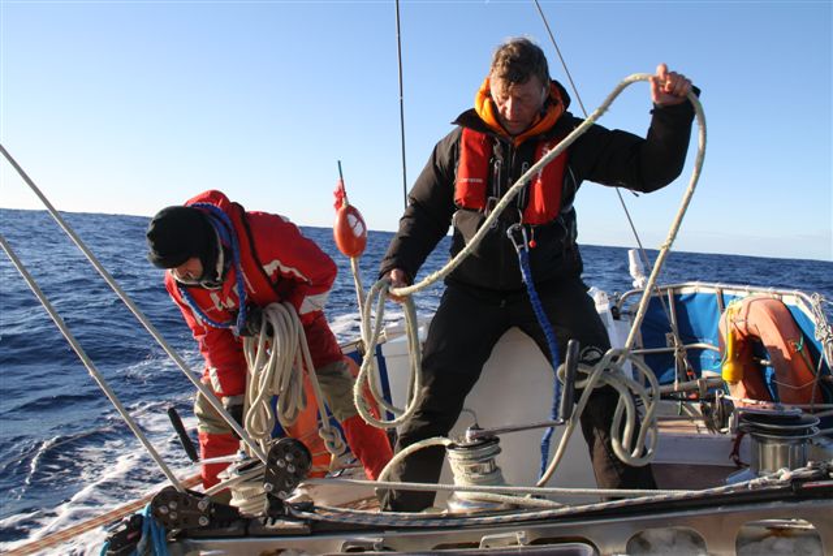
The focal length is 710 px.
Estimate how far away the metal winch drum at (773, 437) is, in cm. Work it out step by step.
Opposite edges: (738, 428), (818, 428)
Real span ~ 25.4 cm
Span in the image = 818 - 738 = 80 px
Depth = focal length * real span / span in the image = 710 * 25.4 / 80 = 225.4 cm
